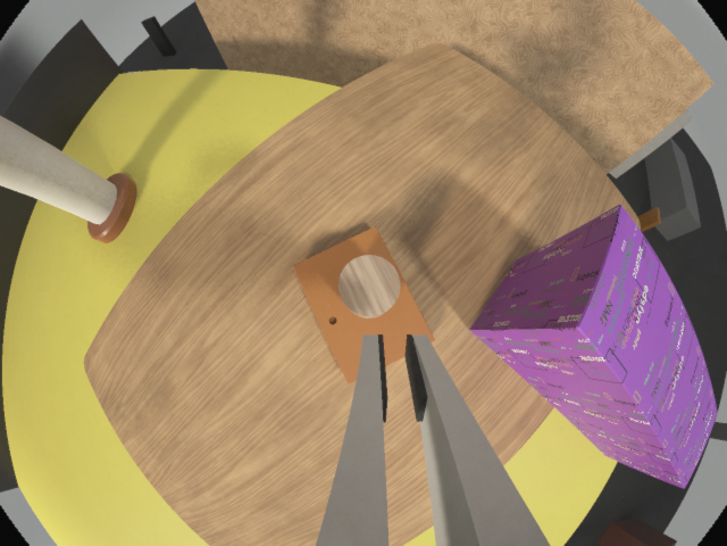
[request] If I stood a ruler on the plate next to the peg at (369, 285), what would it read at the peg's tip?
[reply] 0.04 metres
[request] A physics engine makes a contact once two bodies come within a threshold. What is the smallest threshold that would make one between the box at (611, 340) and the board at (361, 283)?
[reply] 0.03 metres
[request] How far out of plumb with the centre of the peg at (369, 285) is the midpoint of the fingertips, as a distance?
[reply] 0.03 metres
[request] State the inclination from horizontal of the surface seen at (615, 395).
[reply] 90 degrees
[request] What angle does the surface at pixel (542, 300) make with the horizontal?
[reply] 90 degrees
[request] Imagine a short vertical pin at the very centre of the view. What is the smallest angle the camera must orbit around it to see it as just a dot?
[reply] 11 degrees
